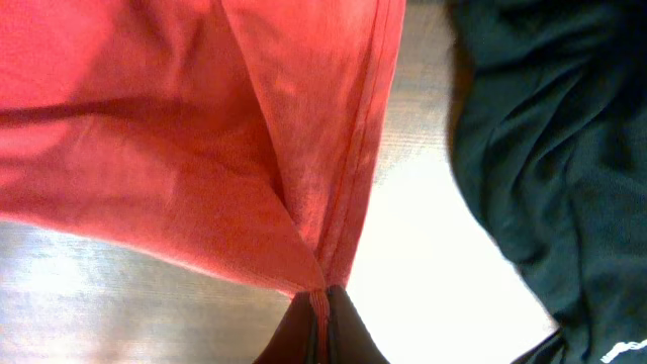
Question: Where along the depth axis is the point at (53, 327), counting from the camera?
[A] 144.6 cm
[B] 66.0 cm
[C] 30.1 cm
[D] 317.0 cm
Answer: [C]

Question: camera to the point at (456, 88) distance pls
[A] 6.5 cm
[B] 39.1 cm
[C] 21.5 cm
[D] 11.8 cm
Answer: [C]

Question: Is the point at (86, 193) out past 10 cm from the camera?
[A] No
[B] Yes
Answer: [B]

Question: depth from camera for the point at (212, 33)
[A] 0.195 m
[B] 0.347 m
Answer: [A]

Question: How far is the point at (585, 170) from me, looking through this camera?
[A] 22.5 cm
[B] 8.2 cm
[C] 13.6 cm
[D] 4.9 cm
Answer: [A]

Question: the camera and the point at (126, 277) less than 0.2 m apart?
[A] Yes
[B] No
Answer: [B]

